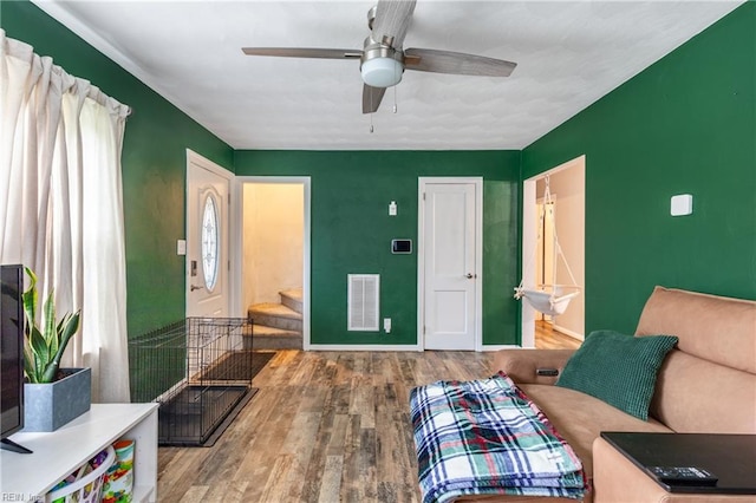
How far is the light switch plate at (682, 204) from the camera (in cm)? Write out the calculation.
Endpoints: (670, 205), (692, 205)
Physical span ≈ 13.4 cm
Span in the image = 692 - 670 = 22 px
Focal length ≈ 380 px
Distance = focal length × physical span / span in the image = 380 × 13.4 / 22 = 231.5 cm
